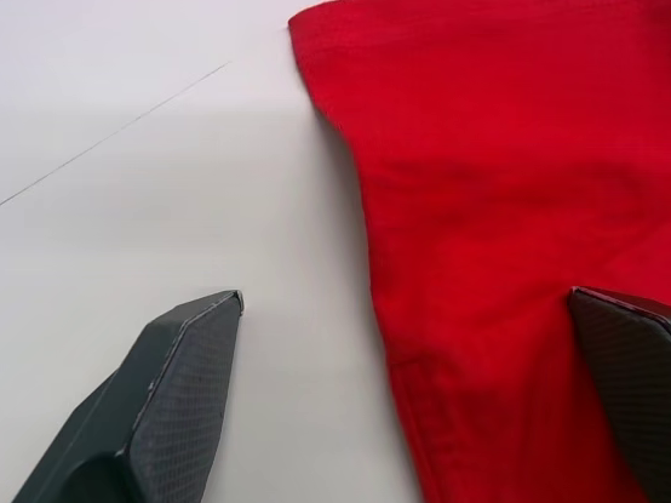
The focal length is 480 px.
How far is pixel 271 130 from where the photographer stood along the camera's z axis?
5.09 inches

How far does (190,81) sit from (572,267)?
0.12 metres

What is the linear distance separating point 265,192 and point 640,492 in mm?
100

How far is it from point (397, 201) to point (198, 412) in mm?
60

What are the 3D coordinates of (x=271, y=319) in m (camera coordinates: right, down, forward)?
(-0.013, 0.014, 0.100)

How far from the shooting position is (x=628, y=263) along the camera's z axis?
0.10 metres

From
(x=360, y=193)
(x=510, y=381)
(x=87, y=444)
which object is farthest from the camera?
(x=360, y=193)

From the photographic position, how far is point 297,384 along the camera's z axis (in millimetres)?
94

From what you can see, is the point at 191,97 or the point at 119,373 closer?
the point at 119,373

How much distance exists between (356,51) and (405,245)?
0.217ft

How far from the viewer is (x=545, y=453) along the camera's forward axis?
8.3 cm

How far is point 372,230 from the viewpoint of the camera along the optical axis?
0.11 meters

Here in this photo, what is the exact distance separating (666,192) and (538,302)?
4.4 centimetres

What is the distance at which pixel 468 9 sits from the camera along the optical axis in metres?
0.14

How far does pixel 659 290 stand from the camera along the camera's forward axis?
0.10 m

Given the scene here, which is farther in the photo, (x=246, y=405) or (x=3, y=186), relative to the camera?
(x=3, y=186)

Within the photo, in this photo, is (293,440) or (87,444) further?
(293,440)

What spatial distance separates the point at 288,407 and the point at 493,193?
61mm

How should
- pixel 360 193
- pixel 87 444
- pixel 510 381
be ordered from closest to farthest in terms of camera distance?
pixel 87 444, pixel 510 381, pixel 360 193

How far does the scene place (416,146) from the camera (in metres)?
0.11

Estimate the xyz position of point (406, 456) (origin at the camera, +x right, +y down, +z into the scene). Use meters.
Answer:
(0.013, 0.038, 0.087)

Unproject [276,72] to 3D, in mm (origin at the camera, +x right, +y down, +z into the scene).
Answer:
(-17, -53, 142)

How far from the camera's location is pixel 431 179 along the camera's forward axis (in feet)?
0.34
